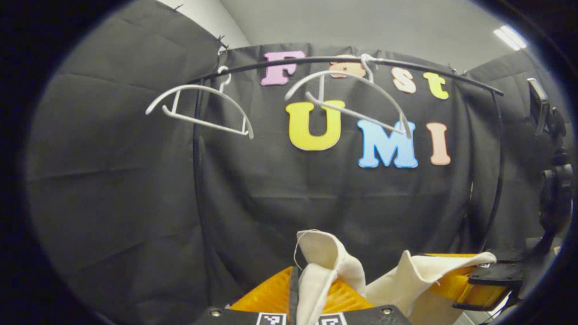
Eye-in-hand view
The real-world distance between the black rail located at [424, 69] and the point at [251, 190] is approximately 89.9 cm.
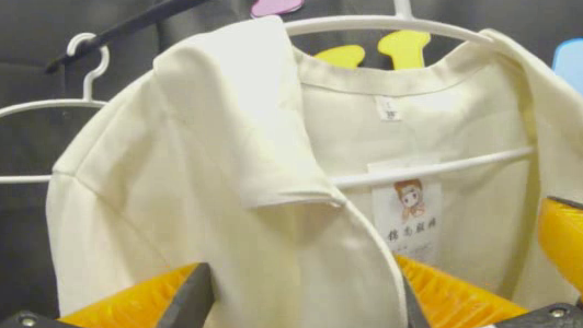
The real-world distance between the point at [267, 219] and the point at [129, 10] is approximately 113.6 cm.
